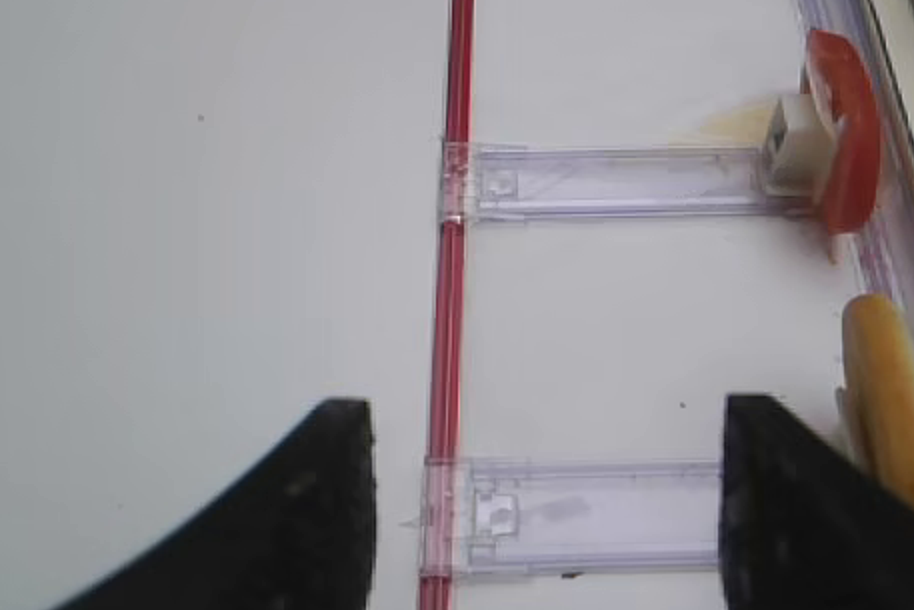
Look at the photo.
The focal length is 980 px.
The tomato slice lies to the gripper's right.
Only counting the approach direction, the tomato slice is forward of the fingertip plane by 25.0 cm.
